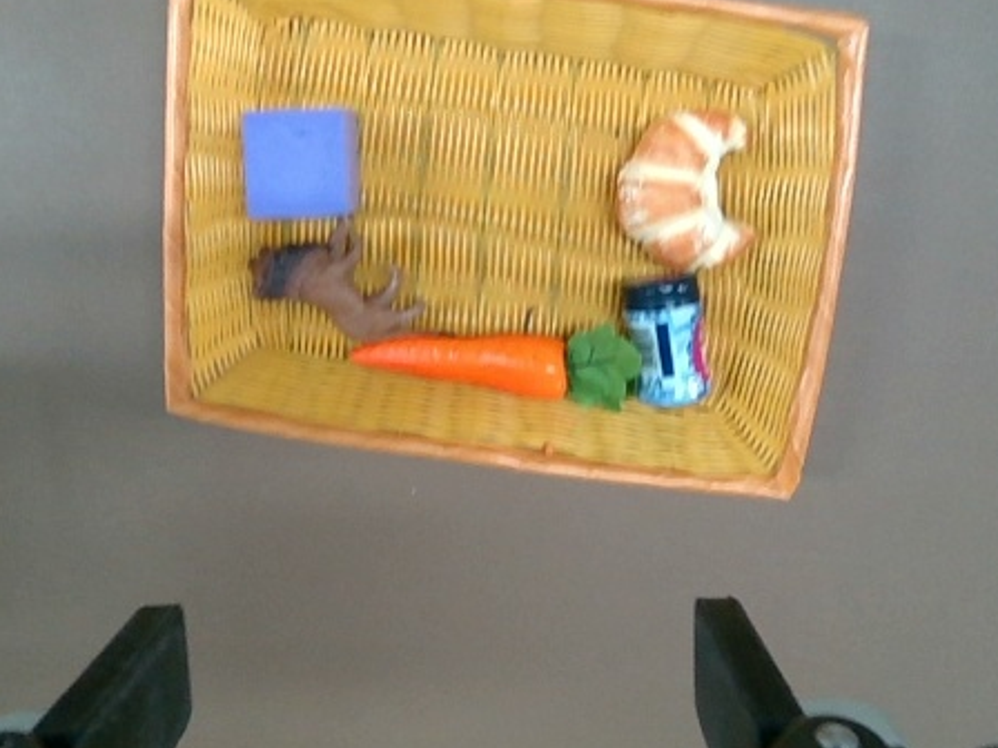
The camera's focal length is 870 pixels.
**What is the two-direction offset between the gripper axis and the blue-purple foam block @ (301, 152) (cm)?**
left by 10.2 centimeters; up by 10.5 centimeters

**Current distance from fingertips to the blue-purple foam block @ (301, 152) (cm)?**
38.1 centimeters

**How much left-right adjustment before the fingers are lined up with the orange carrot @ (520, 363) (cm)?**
right by 2.6 centimeters

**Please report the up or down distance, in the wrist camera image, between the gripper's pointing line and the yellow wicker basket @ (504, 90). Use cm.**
up by 14.7 centimeters

